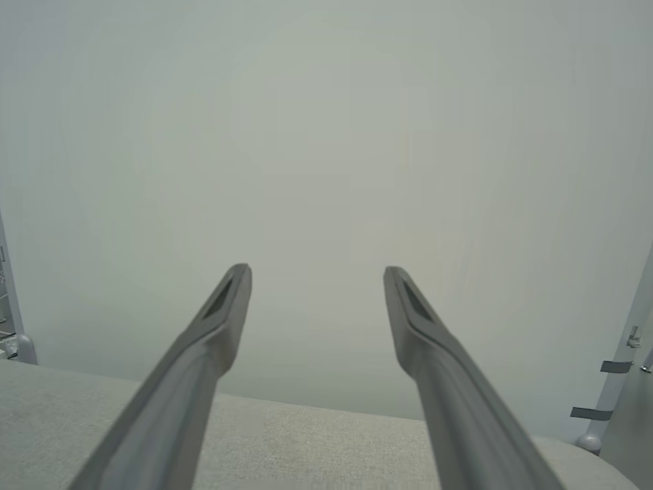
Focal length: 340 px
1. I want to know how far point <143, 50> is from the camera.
53.2 centimeters.
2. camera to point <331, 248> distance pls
56.1 centimeters.
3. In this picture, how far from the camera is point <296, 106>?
51.8 centimeters.
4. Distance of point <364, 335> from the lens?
58.9 centimeters.
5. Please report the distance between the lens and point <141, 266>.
62.6 centimeters.
